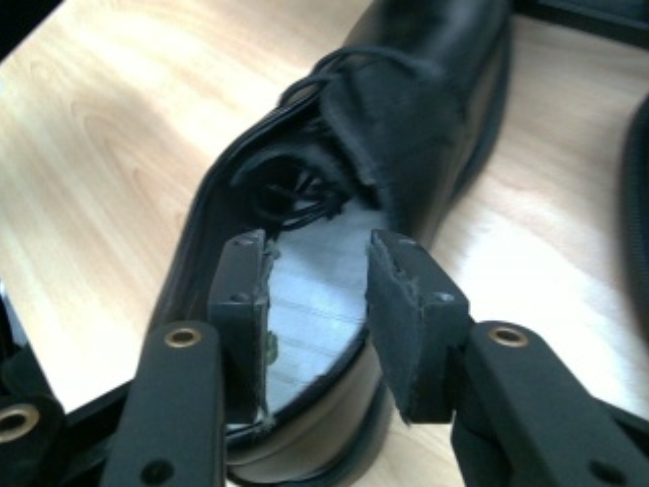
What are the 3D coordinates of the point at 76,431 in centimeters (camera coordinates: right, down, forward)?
(-3.4, 2.6, 5.8)

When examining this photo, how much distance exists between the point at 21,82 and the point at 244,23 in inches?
9.25

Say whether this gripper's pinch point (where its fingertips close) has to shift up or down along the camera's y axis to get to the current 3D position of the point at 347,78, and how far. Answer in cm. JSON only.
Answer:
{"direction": "up", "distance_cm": 5.7}

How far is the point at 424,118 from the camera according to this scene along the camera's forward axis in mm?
150

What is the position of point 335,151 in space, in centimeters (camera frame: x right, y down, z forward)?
(0.3, -2.5, 12.2)

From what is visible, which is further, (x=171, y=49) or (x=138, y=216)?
(x=171, y=49)

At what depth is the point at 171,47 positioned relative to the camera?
34.4cm

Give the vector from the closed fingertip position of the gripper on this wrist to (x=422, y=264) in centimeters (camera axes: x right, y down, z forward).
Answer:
(2.0, -0.2, -2.7)

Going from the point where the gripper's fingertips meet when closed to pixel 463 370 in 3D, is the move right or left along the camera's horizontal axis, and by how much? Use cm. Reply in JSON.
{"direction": "right", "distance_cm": 2.4}

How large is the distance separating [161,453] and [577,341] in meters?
0.187

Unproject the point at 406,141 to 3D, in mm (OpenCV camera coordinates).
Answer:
(24, -30, 134)

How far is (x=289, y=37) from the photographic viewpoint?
0.309m

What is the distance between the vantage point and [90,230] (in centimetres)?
29.1

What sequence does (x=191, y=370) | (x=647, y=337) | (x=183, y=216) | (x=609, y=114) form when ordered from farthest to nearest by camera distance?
(x=183, y=216), (x=609, y=114), (x=647, y=337), (x=191, y=370)

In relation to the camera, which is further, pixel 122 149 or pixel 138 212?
pixel 122 149

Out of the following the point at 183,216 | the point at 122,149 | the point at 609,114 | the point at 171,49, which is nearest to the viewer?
the point at 609,114

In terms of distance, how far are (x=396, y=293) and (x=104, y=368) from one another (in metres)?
0.224

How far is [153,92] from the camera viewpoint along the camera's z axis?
1.076ft

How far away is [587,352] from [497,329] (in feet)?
0.462

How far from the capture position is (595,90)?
230 millimetres

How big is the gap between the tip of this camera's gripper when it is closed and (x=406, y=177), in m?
0.037

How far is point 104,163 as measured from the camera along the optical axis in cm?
31.2

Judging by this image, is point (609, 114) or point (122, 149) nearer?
point (609, 114)

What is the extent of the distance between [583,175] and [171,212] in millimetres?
227

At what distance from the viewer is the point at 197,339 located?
0.067m

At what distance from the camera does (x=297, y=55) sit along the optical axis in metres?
0.299

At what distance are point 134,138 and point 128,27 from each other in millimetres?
132
